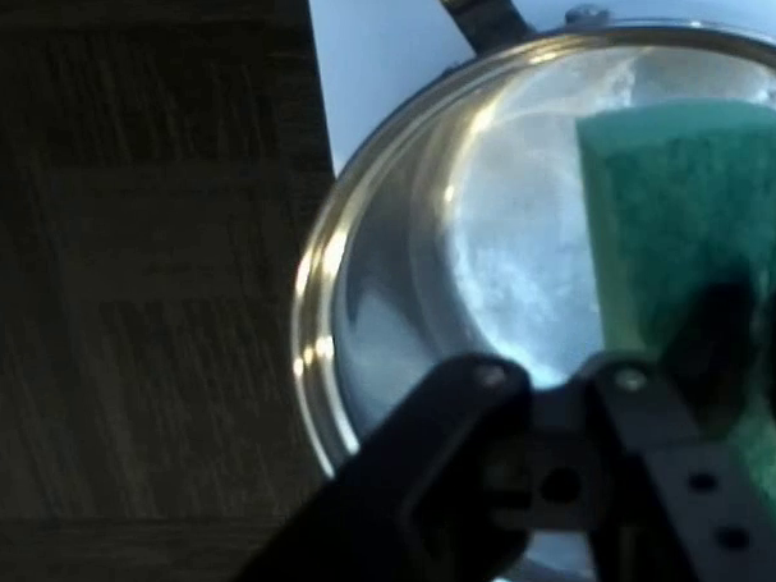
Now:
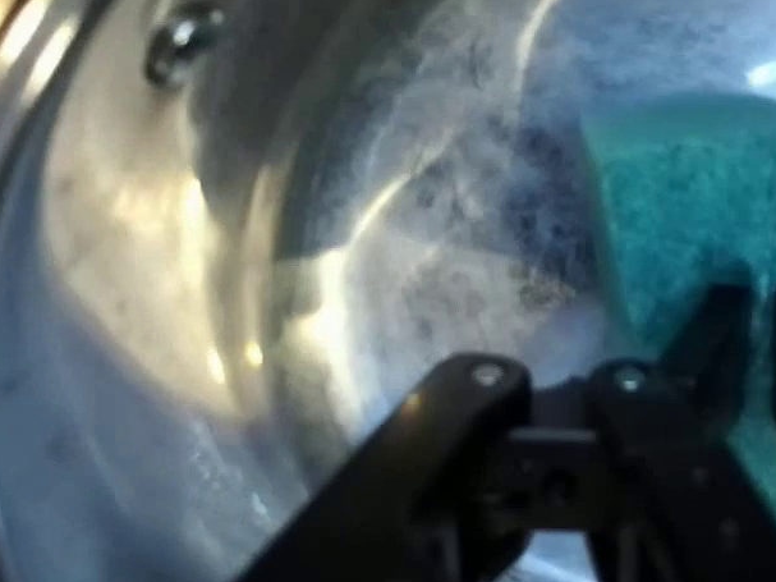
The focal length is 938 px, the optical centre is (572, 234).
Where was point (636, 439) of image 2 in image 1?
on the gripper
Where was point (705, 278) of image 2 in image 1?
moved
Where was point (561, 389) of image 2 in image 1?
on the gripper
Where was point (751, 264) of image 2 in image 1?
moved
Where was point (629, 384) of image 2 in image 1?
on the gripper
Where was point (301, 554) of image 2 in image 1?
on the gripper
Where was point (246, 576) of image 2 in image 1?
on the gripper
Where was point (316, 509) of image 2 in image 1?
on the gripper
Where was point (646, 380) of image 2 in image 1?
on the gripper
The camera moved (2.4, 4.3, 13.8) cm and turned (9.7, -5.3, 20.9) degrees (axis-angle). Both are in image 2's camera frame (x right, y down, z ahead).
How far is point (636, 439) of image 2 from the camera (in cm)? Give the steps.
Match in image 1: it moves with the camera, so can't triangulate
Estimated depth: about 10.9 cm
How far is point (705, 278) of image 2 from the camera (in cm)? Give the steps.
Match in image 1: it moved, so can't triangulate
Estimated depth: about 15.8 cm
